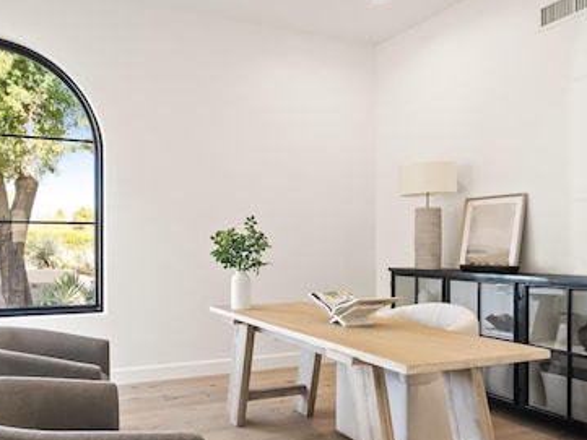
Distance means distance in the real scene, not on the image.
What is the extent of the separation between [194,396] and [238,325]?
34.5 inches

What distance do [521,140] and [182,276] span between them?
2.64 metres

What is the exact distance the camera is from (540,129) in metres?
3.97

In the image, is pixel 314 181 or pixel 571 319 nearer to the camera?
pixel 571 319

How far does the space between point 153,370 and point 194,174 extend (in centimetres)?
161

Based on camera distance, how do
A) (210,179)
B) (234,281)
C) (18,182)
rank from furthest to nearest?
(210,179) > (18,182) > (234,281)

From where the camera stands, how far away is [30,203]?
3785 mm

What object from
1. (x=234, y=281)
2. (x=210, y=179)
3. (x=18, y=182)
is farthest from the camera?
(x=210, y=179)

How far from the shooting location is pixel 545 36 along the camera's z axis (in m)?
3.96

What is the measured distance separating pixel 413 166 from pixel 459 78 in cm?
85

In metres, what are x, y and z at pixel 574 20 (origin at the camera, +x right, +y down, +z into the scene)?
(1.72, -1.24, 3.80)

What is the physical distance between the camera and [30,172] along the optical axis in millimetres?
3802

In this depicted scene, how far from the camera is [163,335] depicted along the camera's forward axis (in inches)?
163

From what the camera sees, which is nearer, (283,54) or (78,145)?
(78,145)

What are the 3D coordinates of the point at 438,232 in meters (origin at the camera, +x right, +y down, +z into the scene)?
(1.06, 0.11, 4.31)

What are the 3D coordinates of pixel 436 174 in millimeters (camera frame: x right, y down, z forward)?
(1023, -326, 4230)

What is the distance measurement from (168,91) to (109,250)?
1361 mm

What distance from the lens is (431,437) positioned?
2.63m

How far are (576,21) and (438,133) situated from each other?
3.98 ft

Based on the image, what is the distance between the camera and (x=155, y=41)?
14.0 feet

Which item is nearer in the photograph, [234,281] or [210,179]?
[234,281]

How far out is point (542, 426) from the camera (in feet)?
11.4

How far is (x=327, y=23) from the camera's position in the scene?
15.8ft
